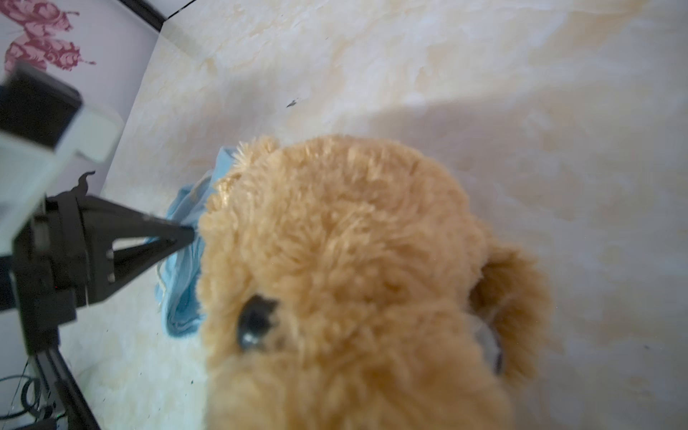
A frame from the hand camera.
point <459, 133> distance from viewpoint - 17.0cm
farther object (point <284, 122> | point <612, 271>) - point <284, 122>
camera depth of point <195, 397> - 23.8cm
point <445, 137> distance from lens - 17.4cm
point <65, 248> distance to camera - 15.2cm
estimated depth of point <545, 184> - 13.8cm
